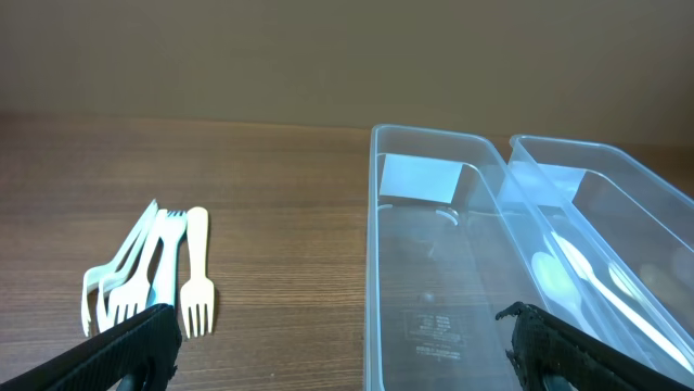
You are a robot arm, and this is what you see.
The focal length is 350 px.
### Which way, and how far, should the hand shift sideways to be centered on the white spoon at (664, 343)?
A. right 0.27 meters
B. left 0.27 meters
A

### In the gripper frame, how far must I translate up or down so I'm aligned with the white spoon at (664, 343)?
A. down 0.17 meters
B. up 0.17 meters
A

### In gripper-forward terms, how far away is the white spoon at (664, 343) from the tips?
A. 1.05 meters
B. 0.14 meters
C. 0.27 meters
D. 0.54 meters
B

